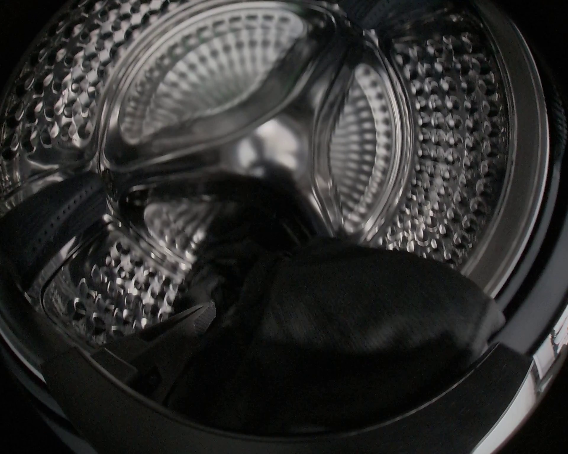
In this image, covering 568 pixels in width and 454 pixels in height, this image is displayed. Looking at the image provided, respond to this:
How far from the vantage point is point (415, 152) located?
0.658ft

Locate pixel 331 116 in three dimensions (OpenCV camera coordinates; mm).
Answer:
(60, -139, 164)

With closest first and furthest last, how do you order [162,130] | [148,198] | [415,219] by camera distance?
[162,130]
[148,198]
[415,219]

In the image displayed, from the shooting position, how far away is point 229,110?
0.136 m

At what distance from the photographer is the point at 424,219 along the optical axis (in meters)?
0.195

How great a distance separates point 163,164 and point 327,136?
0.211 m

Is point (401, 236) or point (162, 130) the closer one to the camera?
point (162, 130)

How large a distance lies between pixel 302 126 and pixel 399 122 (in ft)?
0.656

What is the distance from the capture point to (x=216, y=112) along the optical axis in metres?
0.134

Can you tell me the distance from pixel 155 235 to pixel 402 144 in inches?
17.68

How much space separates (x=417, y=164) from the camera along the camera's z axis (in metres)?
0.203

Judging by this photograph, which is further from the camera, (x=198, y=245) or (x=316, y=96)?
(x=198, y=245)

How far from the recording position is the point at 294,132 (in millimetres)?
164

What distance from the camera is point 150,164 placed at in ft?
0.485

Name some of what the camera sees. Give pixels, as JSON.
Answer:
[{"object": "black garment", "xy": [361, 331]}, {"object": "perforated steel drum", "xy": [449, 148]}]

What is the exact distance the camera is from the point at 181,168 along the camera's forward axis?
15.9 centimetres

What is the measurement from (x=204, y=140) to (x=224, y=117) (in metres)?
0.035

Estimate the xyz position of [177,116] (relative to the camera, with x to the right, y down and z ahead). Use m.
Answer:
(-0.124, -0.128, 0.132)
